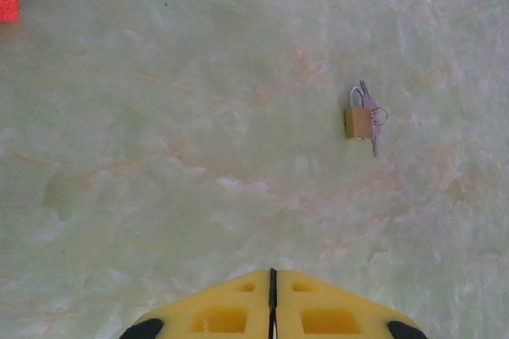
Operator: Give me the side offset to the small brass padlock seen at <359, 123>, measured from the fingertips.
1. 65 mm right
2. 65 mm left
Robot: 1
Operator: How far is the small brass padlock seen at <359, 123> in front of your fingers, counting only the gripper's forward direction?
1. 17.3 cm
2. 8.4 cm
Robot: 1
